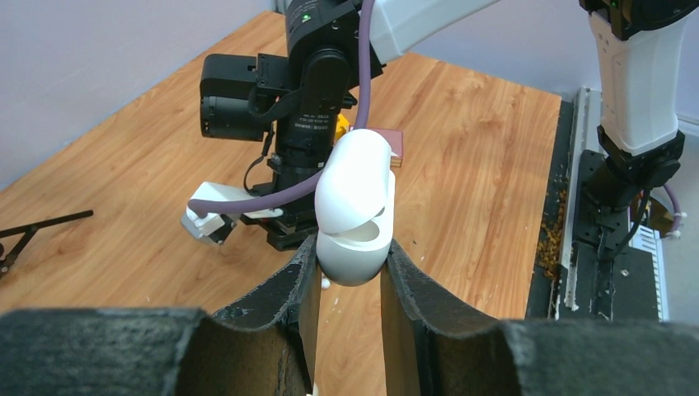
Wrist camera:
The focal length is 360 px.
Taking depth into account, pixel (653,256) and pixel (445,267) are 29.5 centimeters apart.
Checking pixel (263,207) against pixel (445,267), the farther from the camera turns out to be pixel (445,267).
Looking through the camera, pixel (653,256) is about 48.6 centimeters away.
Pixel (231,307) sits 7.9 centimeters from the camera.
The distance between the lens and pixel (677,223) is 51.5 centimeters.
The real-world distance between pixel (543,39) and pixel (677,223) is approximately 41.6 centimeters.
